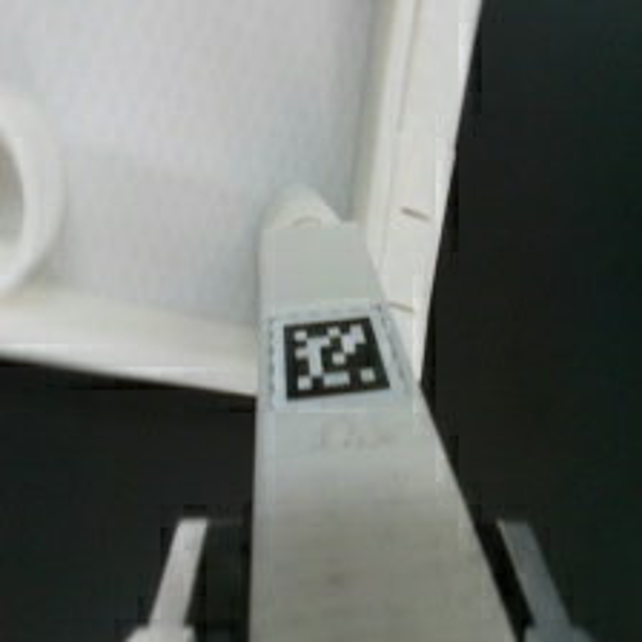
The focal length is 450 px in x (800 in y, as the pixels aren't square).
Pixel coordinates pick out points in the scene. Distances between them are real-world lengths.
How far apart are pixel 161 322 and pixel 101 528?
61 mm

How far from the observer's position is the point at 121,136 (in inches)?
6.49

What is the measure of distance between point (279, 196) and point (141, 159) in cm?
5.1

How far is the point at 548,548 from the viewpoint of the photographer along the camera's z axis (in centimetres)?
23.5

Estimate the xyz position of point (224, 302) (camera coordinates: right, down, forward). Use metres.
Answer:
(-0.040, -0.003, 0.182)

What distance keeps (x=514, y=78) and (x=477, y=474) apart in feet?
0.34

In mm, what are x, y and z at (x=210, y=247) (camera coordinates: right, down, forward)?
(-45, -15, 177)

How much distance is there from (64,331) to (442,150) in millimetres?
132

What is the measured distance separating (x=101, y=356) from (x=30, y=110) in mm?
53

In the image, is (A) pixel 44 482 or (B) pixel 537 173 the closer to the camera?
(A) pixel 44 482

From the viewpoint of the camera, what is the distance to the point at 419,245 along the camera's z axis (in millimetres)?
166

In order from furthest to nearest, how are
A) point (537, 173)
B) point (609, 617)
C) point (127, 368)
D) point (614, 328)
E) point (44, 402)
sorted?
1. point (609, 617)
2. point (614, 328)
3. point (537, 173)
4. point (44, 402)
5. point (127, 368)

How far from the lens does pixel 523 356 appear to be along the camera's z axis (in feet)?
0.70

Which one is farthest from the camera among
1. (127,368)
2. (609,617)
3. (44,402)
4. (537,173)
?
(609,617)

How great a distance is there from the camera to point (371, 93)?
0.558ft

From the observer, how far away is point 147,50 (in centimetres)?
16.2

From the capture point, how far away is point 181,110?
0.17 meters

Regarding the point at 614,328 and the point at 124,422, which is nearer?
the point at 124,422

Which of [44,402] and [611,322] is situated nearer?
[44,402]

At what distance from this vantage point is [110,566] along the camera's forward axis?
0.625 feet

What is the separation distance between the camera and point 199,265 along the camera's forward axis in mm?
177

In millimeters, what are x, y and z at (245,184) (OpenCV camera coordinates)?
(-31, -29, 176)

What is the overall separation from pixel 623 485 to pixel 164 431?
0.23 meters
